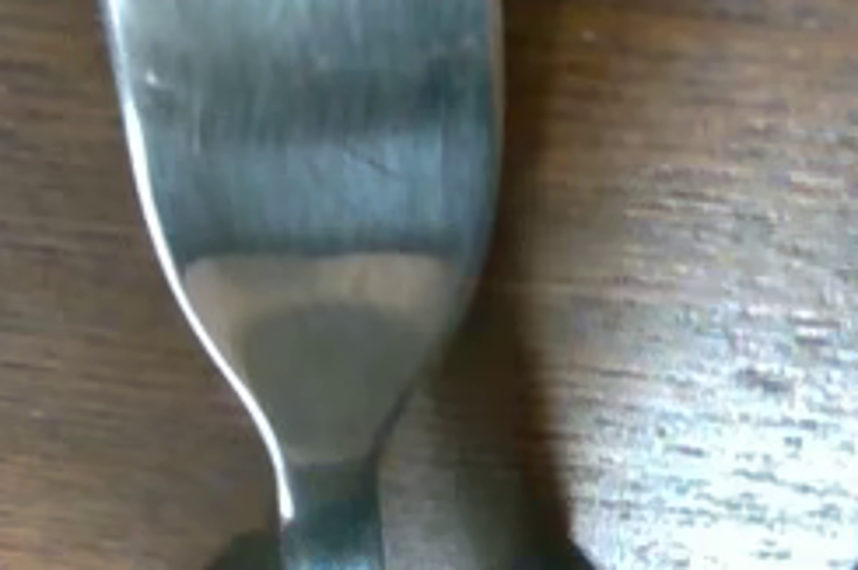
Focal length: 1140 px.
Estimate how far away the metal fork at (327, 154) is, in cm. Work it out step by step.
Real size: about 2.6 cm
Edge pixels: (137, 190), (498, 122)
Size in the image = sqrt((498 - 137)^2 + (190 - 122)^2) = 367 px
Distance from the camera = focal length * real size / size in the image = 1140 * 2.6 / 367 = 8.1 cm
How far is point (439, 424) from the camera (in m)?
0.09
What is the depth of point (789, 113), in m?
0.08
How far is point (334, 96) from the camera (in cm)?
7.9
